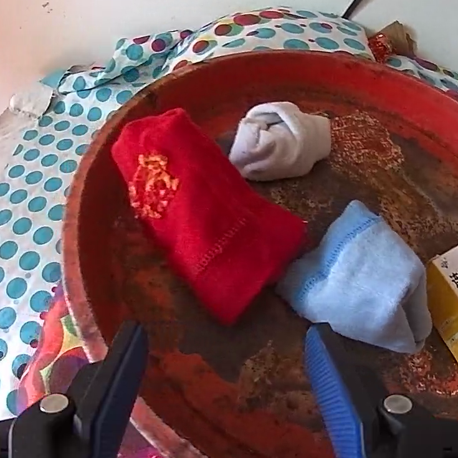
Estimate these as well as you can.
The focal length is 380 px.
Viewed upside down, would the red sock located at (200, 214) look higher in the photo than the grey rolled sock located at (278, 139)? yes
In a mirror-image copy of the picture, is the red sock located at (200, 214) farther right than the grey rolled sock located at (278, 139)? yes
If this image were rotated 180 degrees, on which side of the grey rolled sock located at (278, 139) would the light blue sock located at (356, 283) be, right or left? left
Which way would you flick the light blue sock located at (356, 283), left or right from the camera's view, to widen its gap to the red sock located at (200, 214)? right
